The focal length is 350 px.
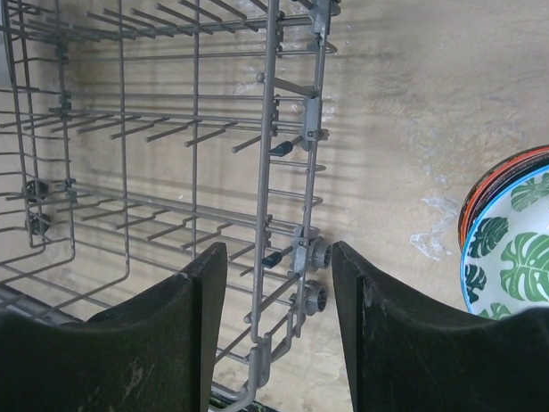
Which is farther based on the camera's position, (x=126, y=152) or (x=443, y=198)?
(x=126, y=152)

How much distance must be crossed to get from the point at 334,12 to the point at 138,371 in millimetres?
281

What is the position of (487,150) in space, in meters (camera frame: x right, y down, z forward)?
(0.175, -0.046, 0.283)

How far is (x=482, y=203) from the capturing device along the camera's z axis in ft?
0.62

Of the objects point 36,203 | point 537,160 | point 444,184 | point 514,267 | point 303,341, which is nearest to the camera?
point 537,160

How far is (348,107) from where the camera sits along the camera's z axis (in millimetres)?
329

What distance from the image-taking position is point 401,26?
0.30 metres

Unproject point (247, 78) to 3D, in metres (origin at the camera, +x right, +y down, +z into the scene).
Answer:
(-0.029, -0.135, 0.372)

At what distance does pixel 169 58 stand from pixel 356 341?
40.6 centimetres

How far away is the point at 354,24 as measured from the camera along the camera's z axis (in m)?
0.32

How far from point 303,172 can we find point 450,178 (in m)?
0.14

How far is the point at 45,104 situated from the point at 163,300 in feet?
1.88

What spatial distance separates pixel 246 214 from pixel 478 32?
27.4cm

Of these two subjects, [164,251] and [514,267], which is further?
[164,251]

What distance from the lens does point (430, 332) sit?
50mm

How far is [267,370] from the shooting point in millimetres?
245

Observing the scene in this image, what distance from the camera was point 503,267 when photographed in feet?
0.68

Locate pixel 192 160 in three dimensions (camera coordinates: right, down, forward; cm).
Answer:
(-9.9, -5.5, 42.2)

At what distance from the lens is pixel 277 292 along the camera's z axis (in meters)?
0.26

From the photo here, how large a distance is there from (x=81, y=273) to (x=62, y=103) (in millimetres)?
262

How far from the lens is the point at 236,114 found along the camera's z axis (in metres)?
0.39

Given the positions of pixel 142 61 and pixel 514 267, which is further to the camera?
pixel 142 61

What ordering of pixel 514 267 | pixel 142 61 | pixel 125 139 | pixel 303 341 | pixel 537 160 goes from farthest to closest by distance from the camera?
pixel 125 139, pixel 142 61, pixel 303 341, pixel 514 267, pixel 537 160
